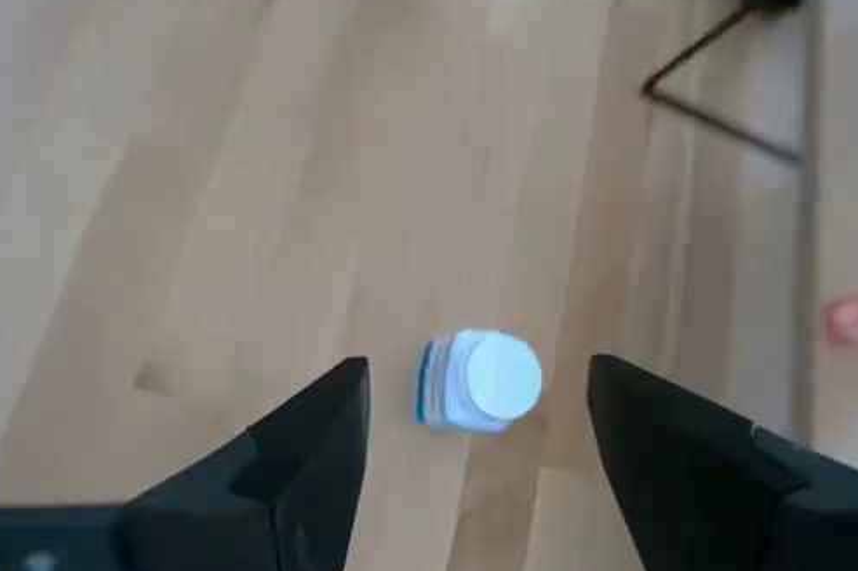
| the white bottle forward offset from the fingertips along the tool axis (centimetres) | 12.8 |
